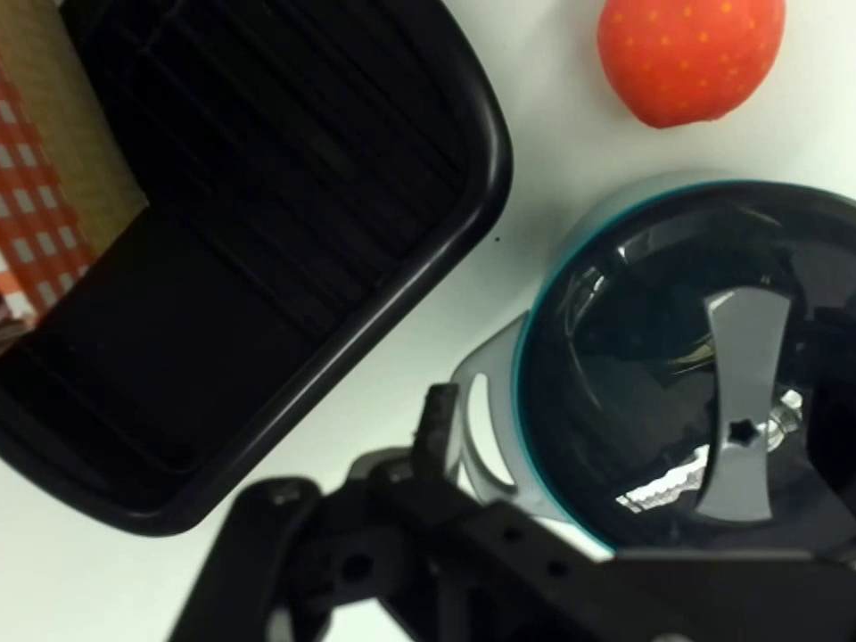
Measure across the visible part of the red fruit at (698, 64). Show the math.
True size ≈ 4.7 cm
Opposite edges: (603, 64), (771, 64)
Size in the image = 771 − 603 = 168 px
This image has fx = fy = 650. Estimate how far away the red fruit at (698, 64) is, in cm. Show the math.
Distance = focal length × true size / size in the image = 650 × 4.7 / 168 = 18.2 cm
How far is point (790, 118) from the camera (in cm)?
22.0
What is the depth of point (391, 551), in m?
0.115
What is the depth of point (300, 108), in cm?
23.7
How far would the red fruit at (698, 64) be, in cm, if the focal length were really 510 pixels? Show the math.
Distance = focal length × true size / size in the image = 510 × 4.7 / 168 = 14.3 cm
